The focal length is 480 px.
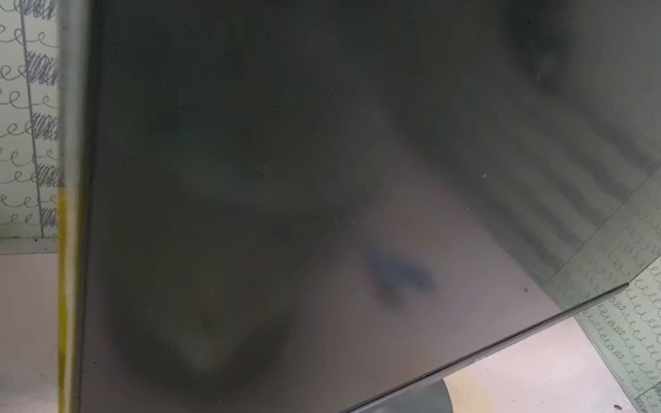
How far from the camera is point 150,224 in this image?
10.7 cm

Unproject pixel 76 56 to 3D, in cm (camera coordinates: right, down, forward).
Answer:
(-3.7, -2.0, 7.9)

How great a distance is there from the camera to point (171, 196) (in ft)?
0.341

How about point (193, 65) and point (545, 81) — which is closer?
point (193, 65)

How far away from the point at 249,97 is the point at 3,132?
0.478 meters

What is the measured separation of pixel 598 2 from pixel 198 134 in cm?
11.2

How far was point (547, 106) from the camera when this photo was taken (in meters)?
0.158

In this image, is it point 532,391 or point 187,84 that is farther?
point 532,391

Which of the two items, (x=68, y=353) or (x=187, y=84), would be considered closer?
(x=187, y=84)

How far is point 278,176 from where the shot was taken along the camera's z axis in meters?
0.116

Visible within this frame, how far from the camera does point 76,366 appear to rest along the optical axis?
0.419 feet

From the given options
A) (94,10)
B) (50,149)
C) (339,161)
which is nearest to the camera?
(94,10)

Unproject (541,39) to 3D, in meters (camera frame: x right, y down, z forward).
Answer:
(0.057, -0.041, 0.132)

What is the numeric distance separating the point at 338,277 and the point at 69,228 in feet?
0.284

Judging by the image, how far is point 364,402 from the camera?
0.308 metres

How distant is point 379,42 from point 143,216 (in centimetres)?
5.9

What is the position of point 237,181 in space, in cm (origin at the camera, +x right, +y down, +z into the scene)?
(-2.0, -0.4, 11.0)

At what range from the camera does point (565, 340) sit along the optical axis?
71.3 cm

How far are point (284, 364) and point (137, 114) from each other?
0.132 meters

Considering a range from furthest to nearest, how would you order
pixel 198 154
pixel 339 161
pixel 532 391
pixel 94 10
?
pixel 532 391, pixel 339 161, pixel 198 154, pixel 94 10

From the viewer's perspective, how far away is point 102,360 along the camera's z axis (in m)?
0.131

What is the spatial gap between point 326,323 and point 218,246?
0.255ft

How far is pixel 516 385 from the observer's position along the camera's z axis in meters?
0.617
